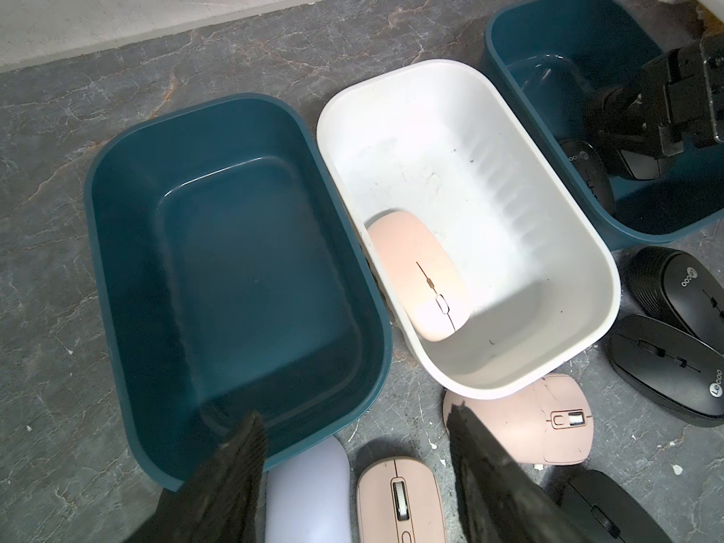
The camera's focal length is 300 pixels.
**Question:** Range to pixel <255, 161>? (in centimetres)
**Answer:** 28.8 centimetres

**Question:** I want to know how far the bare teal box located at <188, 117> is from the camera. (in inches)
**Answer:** 9.2 inches

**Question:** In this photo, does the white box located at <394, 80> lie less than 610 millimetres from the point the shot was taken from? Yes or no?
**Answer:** yes

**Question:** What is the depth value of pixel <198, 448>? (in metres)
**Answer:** 0.203 metres

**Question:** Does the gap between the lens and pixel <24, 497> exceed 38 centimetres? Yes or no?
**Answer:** no

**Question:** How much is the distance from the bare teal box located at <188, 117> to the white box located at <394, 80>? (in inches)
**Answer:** 6.8 inches

